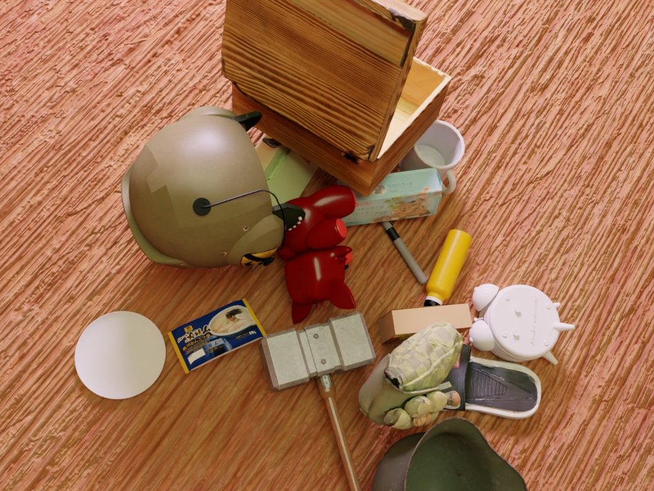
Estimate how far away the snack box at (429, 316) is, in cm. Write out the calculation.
Edge pixels: (378, 327), (470, 315)
Actual span ≈ 15.0 cm
Apparent span = √((470 − 378)² + (327 − 315)²) = 93 px
Focal length ≈ 640 px
Distance = focal length × actual span ÷ apparent span = 640 × 15.0 ÷ 93 = 103.2 cm
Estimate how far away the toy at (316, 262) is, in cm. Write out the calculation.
Edge pixels: (301, 197), (300, 322)
Actual span ≈ 19.8 cm
Apparent span = √((301 − 300)² + (322 − 197)²) = 125 px
Distance = focal length × actual span ÷ apparent span = 640 × 19.8 ÷ 125 = 101.4 cm
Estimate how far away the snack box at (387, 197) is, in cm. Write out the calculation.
Edge pixels: (343, 218), (439, 204)
Actual span ≈ 16.4 cm
Apparent span = √((439 − 343)² + (218 − 204)²) = 97 px
Distance = focal length × actual span ÷ apparent span = 640 × 16.4 ÷ 97 = 108.2 cm
